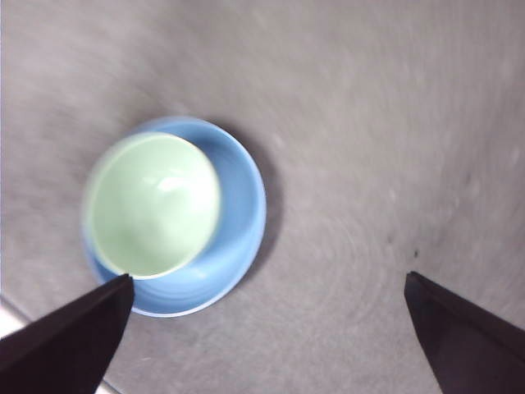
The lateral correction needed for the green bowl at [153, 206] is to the left.
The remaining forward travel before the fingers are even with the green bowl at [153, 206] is twenty-six centimetres.
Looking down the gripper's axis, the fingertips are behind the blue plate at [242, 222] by twenty-three centimetres.
